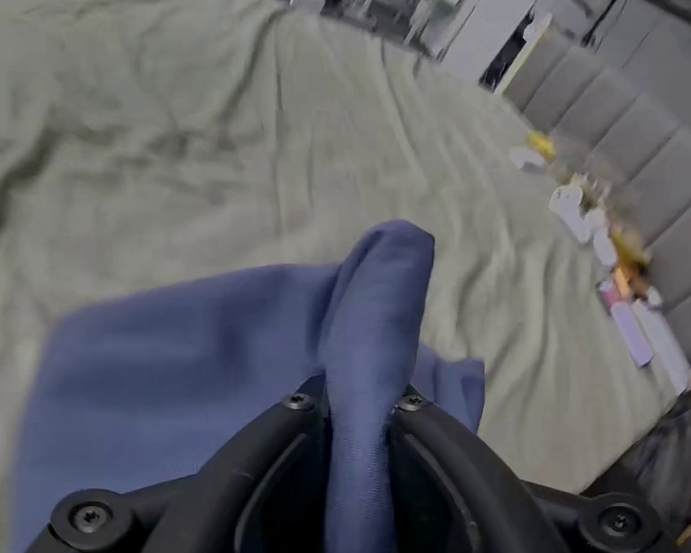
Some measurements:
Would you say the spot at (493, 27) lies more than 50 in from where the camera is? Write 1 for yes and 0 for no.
1

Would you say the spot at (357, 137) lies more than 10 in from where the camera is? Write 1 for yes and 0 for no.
1

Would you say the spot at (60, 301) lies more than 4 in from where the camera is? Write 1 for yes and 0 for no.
1

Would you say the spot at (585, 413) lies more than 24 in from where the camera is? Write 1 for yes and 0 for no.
0

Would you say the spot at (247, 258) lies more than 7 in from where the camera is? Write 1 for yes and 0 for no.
1

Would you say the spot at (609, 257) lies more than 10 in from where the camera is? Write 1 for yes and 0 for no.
1

